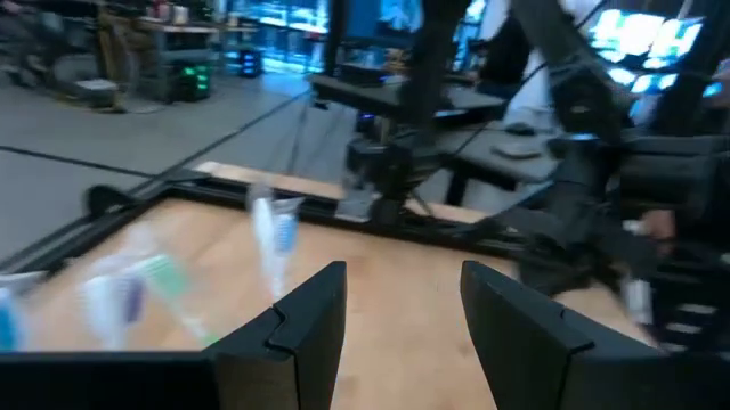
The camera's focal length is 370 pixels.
1. Depth to pixel column 544, row 301, please.
7.8 cm
2. Depth to pixel column 252, row 245, please.
52.1 cm
3. Depth to pixel column 392, row 334, please.
41.0 cm
4. Depth to pixel column 666, row 201, please.
33.0 cm
5. Depth to pixel column 38, row 30, please.
349.8 cm
